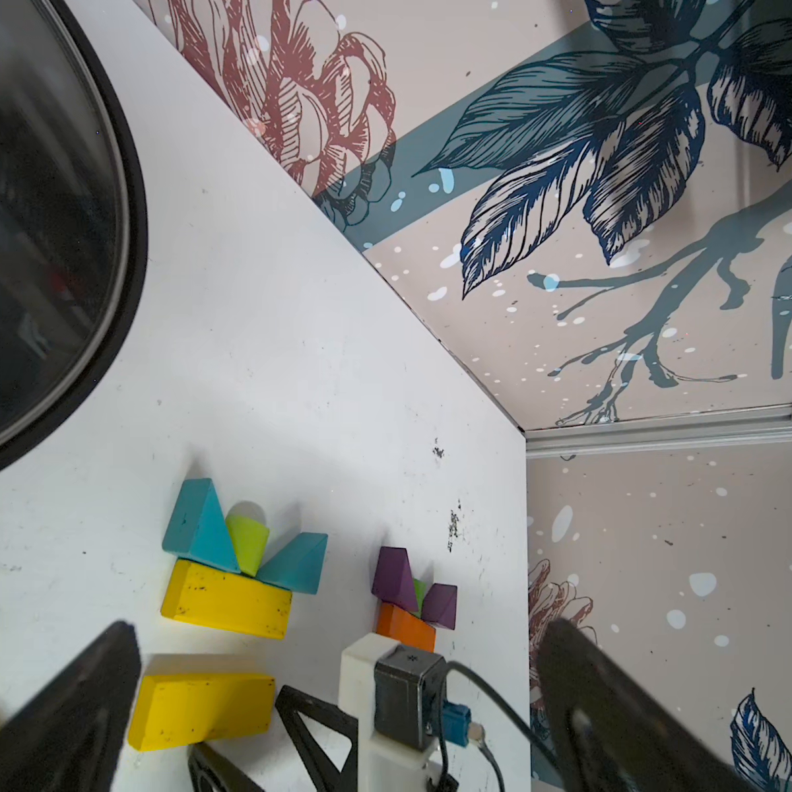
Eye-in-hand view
Tell me the sideways offset of the orange block @ 399,625 relative to the end effector.
0.059 meters right
Ignoring left-right and up-down, how far ahead of the fingers along the gripper's axis is the orange block @ 399,625?
0.216 meters
